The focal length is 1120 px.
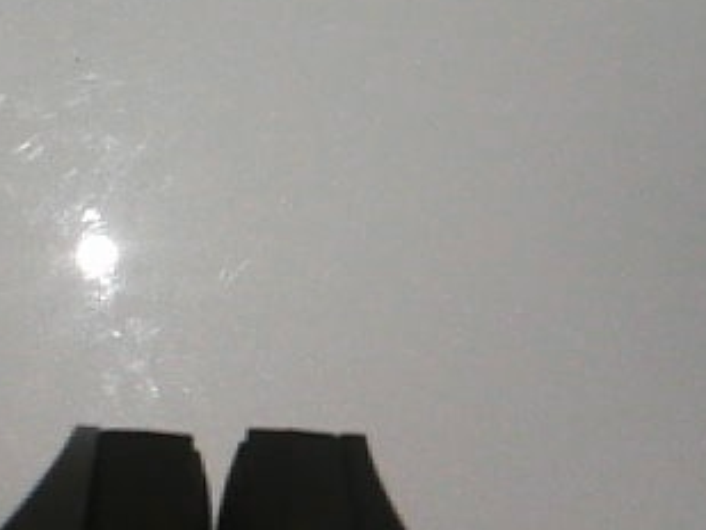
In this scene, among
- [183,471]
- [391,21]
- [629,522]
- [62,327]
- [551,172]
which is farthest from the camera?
[391,21]

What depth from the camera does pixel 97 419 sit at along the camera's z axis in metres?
0.317

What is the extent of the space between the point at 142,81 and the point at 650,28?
0.560ft

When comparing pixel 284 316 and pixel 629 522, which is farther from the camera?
pixel 284 316

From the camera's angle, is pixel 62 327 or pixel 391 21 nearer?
pixel 62 327

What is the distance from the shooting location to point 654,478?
0.316 meters

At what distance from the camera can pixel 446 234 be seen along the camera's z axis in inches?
13.78

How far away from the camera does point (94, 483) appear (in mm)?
100

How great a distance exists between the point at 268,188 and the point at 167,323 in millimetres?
56

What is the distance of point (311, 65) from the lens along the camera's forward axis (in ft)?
1.247

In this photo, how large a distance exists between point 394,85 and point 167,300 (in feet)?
0.351

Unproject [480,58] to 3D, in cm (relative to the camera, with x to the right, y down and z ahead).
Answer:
(4.2, -6.9, 38.3)

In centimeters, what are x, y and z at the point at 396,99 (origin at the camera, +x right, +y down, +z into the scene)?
(1.4, -5.5, 37.4)

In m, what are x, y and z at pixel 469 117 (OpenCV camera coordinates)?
(0.037, -0.048, 0.371)

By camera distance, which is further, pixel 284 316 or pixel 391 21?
pixel 391 21

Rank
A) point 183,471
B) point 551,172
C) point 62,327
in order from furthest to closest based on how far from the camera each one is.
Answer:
point 551,172 > point 62,327 > point 183,471

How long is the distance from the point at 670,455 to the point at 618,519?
0.024 m

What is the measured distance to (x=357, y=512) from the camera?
0.328 ft

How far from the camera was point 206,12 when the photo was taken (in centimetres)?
39.0

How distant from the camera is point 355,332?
33.3 centimetres

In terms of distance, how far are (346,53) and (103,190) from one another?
9.5 centimetres

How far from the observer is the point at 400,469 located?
1.030 ft

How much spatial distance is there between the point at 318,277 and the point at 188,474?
0.781 feet
